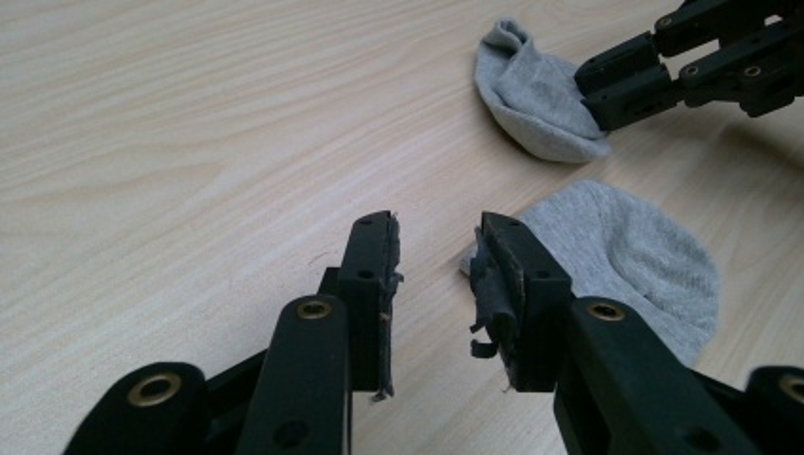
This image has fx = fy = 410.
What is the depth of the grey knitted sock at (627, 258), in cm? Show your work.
Real size ≈ 8.6 cm
Opposite edges: (540, 203), (716, 315)
Apparent size = √((716 − 540)² + (315 − 203)²) = 209 px
Depth = focal length × real size ÷ apparent size = 410 × 8.6 ÷ 209 = 16.9 cm
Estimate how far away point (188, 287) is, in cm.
14.1
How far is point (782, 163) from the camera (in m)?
0.25
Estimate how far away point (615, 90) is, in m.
0.21
